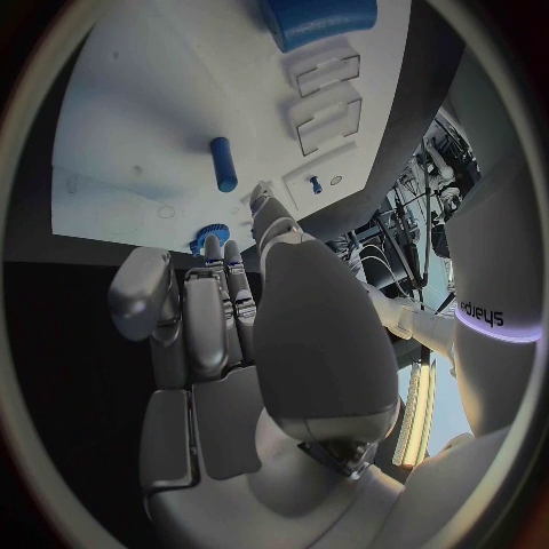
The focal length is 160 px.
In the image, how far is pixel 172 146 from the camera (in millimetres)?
96

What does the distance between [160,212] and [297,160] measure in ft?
0.596

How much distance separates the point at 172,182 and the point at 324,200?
0.272m

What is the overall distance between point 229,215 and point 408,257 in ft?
2.817

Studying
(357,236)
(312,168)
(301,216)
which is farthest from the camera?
(357,236)

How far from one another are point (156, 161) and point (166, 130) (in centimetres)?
2.7

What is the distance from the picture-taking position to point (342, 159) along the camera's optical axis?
0.181 m

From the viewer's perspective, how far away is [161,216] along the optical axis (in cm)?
16.8

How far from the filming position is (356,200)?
357 millimetres

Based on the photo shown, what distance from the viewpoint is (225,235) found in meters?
0.261

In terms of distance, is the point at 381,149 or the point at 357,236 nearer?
the point at 381,149

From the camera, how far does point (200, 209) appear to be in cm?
19.2

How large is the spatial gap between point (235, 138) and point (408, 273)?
818 mm

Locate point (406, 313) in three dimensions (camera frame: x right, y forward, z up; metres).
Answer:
(0.482, 0.411, -0.114)

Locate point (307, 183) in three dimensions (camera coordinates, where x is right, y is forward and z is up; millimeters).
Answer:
(56, 216, 110)

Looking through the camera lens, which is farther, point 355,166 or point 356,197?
point 356,197

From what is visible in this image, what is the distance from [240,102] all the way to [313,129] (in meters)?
0.068

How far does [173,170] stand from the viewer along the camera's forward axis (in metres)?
0.117

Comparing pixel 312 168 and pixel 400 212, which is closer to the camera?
pixel 312 168

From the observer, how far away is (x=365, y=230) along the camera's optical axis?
4.228 feet

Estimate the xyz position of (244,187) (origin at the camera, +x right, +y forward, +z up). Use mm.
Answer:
(-34, 187, 90)

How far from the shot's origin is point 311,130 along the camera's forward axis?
0.379ft

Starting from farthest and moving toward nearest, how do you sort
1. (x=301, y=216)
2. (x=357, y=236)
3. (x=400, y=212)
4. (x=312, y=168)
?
(x=357, y=236)
(x=400, y=212)
(x=301, y=216)
(x=312, y=168)
